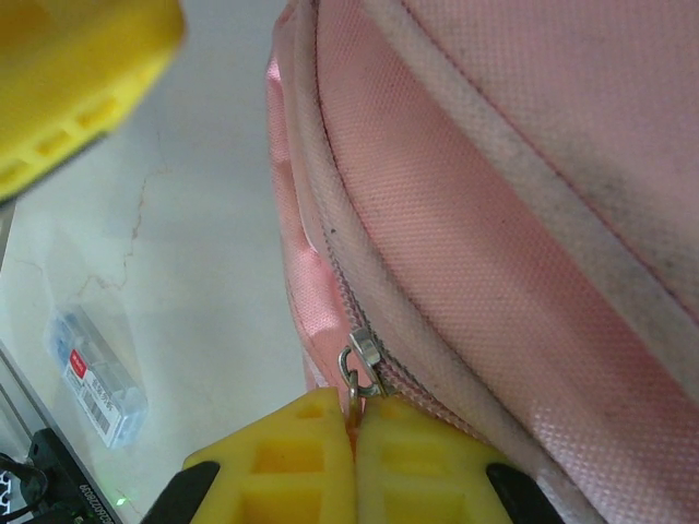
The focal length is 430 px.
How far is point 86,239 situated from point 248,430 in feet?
1.103

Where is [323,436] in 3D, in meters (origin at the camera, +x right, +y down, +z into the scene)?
(-0.004, 0.029, 0.071)

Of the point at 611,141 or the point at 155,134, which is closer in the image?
the point at 611,141

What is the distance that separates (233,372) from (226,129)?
0.476ft

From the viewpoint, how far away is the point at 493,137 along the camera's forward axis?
69 mm

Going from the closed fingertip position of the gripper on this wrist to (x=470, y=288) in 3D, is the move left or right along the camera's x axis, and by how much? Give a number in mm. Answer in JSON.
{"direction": "right", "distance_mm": 19}

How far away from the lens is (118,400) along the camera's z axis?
29.2cm

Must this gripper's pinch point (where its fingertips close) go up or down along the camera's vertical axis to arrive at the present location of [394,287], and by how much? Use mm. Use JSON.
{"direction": "up", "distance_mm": 29}

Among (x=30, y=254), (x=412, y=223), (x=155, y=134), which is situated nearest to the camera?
(x=412, y=223)

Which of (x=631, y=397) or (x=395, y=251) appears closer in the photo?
(x=631, y=397)

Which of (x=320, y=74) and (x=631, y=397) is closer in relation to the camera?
(x=631, y=397)

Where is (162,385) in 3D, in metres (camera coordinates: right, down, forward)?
(-0.125, 0.084, 0.288)

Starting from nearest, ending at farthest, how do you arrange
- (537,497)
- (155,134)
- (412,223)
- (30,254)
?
(537,497)
(412,223)
(155,134)
(30,254)

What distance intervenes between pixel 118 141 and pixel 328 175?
296mm

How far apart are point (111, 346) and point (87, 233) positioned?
0.312ft

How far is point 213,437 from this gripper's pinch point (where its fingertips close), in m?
0.200

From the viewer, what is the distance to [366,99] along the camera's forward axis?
0.283ft

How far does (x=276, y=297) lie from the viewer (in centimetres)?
23.3

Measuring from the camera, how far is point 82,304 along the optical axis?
346 mm

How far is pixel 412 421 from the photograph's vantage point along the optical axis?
0.249 feet

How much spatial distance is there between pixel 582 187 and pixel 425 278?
0.029 meters

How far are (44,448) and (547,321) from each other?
438 millimetres

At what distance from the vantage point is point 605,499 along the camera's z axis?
61mm

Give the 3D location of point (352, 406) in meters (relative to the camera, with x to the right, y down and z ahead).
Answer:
(0.001, 0.028, 0.082)

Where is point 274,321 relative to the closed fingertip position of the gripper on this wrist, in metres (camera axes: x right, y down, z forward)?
(-0.041, -0.001, 0.140)

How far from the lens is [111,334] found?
0.322 m

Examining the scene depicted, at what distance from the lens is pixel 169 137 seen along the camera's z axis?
28.7 centimetres
